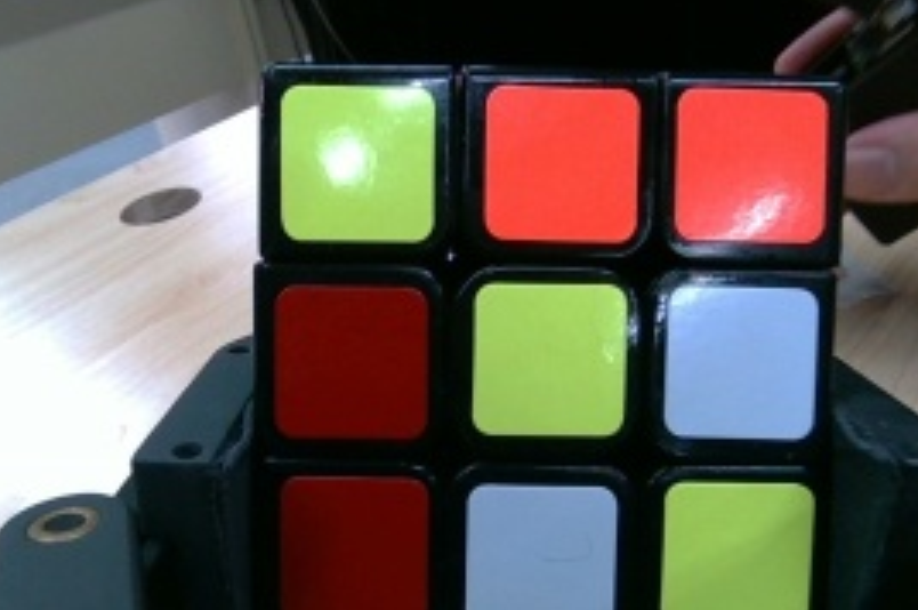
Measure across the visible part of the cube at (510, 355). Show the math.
Actual size ≈ 6.1 cm
Edge pixels: (256, 349), (831, 363)
Size in the image = √((831 - 256)² + (363 - 349)²) = 575 px
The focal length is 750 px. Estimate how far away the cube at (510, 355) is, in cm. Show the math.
Depth = focal length · actual size / size in the image = 750 · 6.1 / 575 = 8.0 cm
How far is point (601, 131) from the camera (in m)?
0.077
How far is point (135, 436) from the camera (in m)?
0.278
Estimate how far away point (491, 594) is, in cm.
8.1
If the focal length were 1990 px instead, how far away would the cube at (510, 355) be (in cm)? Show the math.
Depth = focal length · actual size / size in the image = 1990 · 6.1 / 575 = 21.1 cm
